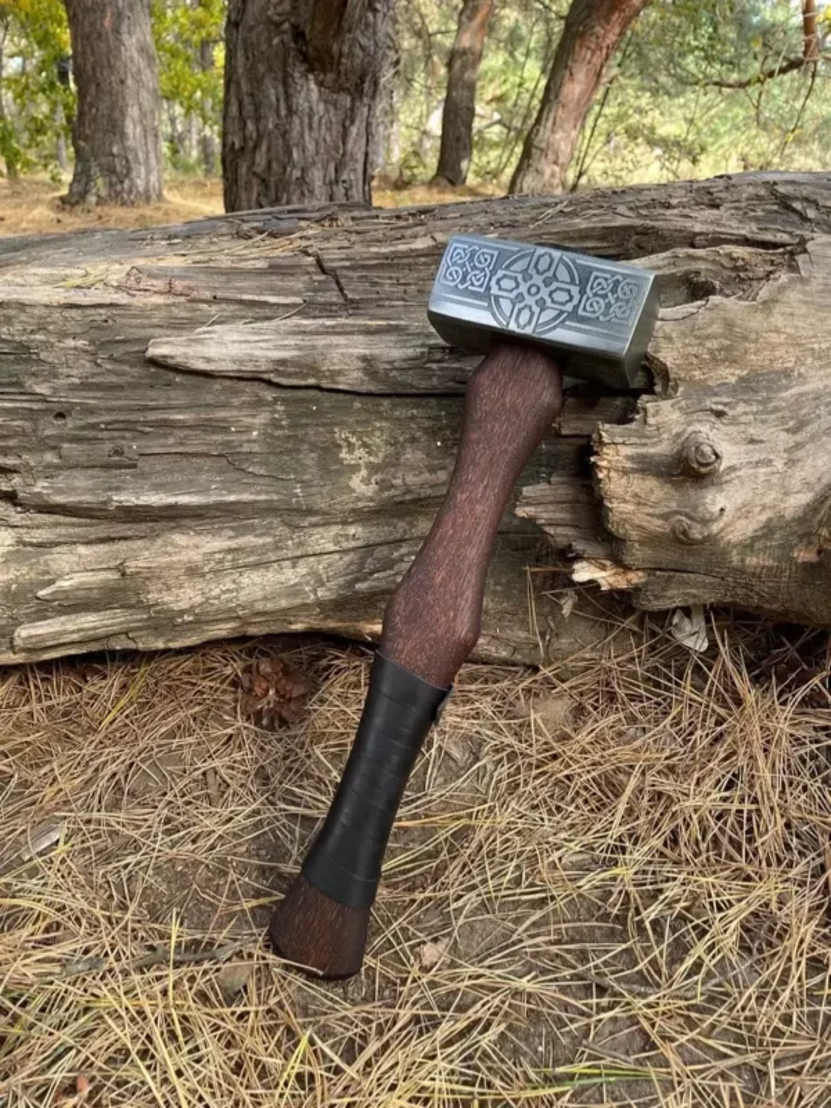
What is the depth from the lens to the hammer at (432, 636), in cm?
43.2
